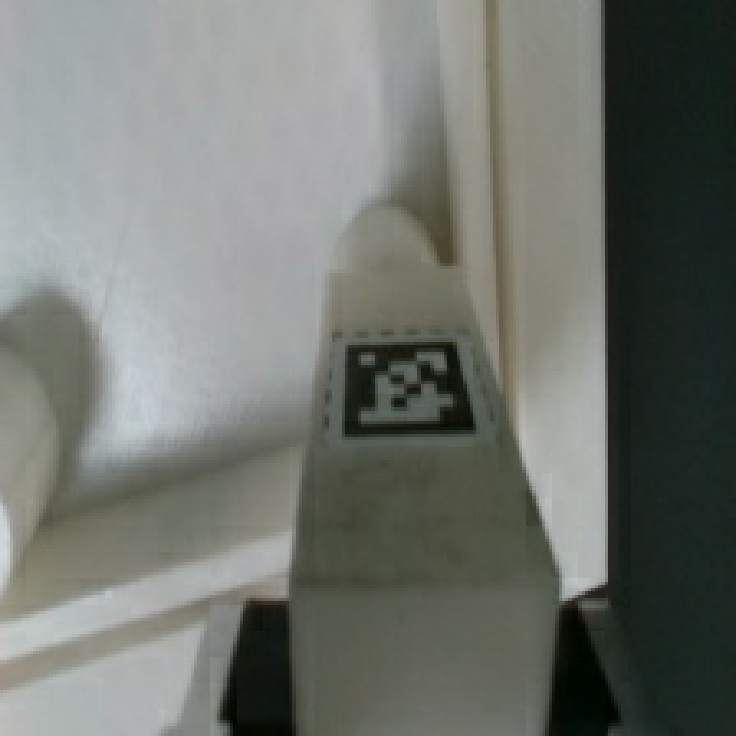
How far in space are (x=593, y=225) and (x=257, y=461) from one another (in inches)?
3.79

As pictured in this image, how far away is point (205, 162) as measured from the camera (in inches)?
5.24

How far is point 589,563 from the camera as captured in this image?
0.136m

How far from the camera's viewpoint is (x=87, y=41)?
0.125 m

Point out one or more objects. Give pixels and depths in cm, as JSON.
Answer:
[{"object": "leg", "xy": [21, 441], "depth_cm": 13.8}]

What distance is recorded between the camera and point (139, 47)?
126 millimetres

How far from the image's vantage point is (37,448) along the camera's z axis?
0.141 meters

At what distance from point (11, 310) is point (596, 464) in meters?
0.155

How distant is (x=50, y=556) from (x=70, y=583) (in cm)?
1.2

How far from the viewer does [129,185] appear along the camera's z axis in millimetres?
134

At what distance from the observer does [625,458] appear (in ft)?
0.524

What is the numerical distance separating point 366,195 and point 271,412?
4.5 centimetres

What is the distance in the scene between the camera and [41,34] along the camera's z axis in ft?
0.409

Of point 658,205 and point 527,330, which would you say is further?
point 658,205

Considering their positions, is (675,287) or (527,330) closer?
(527,330)

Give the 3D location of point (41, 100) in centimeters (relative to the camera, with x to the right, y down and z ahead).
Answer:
(-8.2, -3.6, 12.8)

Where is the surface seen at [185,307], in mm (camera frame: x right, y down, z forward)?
(-51, -8, 142)
